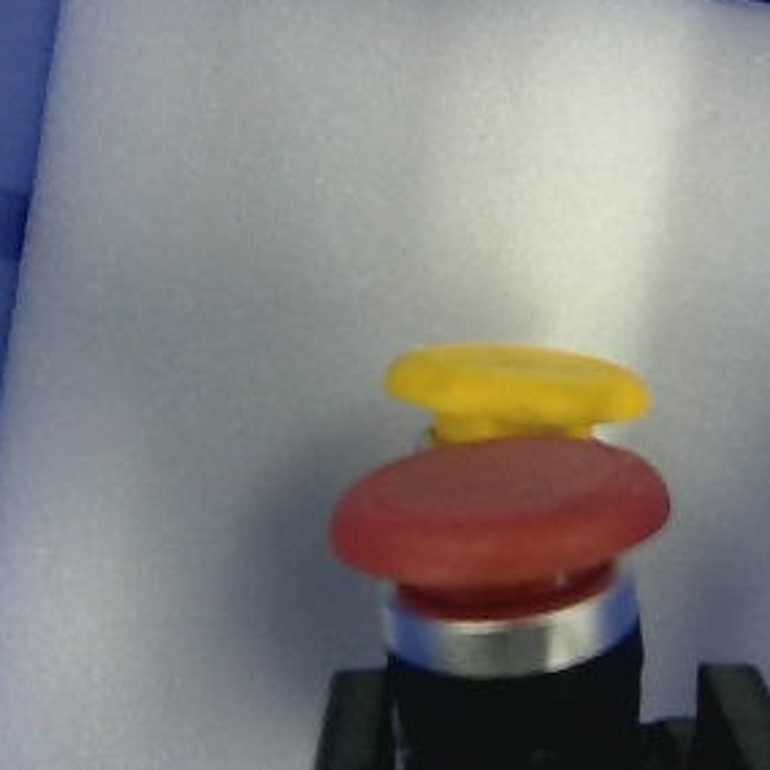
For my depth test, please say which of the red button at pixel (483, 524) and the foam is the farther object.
the foam

